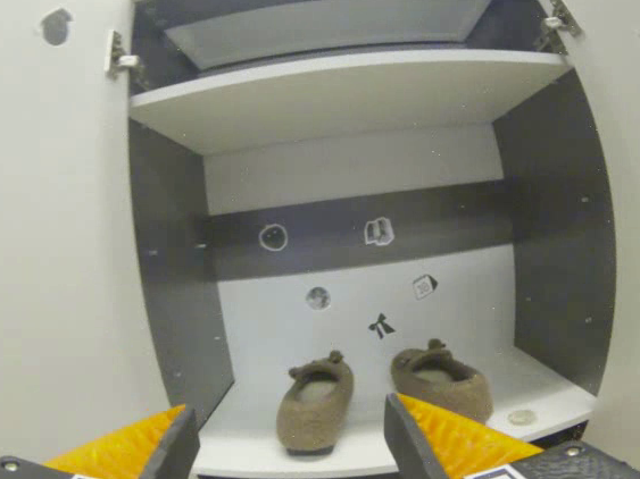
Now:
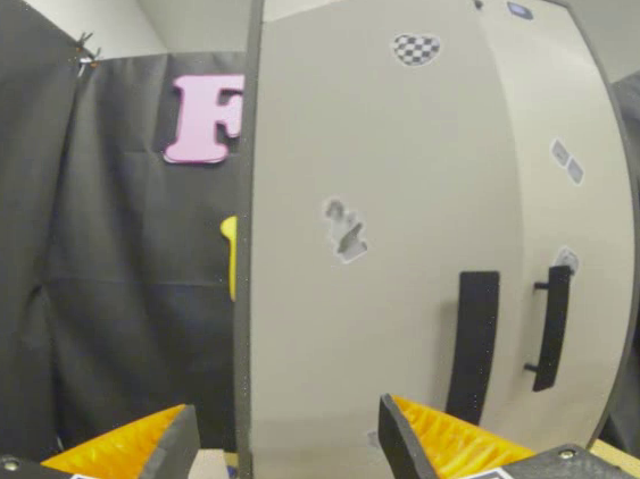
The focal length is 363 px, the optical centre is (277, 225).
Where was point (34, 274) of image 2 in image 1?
hidden
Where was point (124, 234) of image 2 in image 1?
hidden
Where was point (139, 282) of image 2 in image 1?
hidden
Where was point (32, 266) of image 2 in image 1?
hidden
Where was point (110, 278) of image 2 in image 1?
hidden
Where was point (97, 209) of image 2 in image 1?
hidden
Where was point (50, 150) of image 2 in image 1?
hidden
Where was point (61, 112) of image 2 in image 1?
hidden
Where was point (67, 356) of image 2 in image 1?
hidden
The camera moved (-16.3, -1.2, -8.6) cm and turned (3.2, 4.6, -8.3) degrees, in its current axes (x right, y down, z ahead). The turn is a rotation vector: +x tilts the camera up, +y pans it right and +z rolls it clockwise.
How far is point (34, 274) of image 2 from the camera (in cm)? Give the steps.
Match in image 1: hidden, so can't triangulate
Depth by eye ≈ 84.6 cm
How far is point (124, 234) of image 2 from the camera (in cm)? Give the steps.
Match in image 1: hidden, so can't triangulate
Depth by eye ≈ 94.7 cm
